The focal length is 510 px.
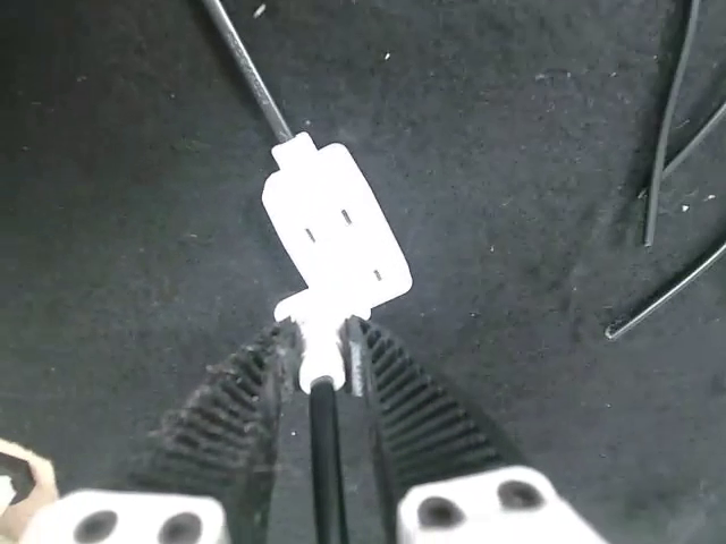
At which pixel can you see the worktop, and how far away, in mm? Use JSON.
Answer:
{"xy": [137, 170], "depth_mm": 154}

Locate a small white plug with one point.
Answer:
(319,331)

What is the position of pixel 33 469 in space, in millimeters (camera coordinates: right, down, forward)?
(-122, 78, 194)

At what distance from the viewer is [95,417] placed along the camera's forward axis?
18.8 cm

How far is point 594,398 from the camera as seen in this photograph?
0.673 ft

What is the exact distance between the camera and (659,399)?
0.208 metres

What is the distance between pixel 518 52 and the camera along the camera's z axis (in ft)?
0.488

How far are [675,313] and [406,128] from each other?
12.4 centimetres

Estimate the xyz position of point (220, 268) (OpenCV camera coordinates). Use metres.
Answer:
(-0.045, 0.001, 0.169)

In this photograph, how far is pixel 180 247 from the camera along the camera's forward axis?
6.51 inches

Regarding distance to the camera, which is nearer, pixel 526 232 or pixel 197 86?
pixel 197 86

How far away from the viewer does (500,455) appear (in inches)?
3.39

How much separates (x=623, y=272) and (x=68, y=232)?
0.185m

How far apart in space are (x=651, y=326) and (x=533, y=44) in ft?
0.374

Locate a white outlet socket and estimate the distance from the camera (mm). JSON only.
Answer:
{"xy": [337, 227], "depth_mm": 155}

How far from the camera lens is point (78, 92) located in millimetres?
144

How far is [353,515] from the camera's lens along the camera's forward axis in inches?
8.66

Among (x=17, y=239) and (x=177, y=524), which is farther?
(x=17, y=239)

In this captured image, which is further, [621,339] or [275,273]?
[621,339]

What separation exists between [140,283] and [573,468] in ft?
0.619
